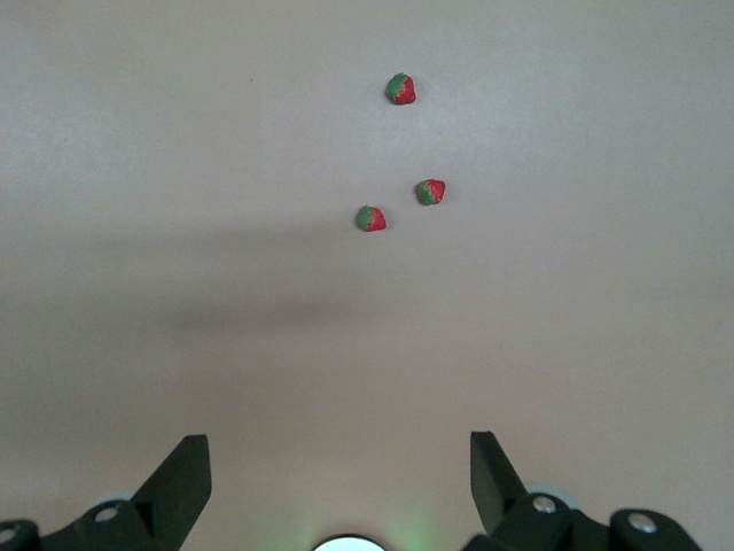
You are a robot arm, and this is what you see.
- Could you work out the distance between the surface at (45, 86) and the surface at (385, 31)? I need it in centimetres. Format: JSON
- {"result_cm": 42}
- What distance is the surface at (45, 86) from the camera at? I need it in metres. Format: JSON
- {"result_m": 0.54}
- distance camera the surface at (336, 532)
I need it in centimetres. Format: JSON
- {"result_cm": 69}
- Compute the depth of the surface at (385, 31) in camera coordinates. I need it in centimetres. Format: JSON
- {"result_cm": 52}
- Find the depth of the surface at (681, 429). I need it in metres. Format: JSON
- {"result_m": 0.65}
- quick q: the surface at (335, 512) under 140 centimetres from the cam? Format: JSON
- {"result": true}
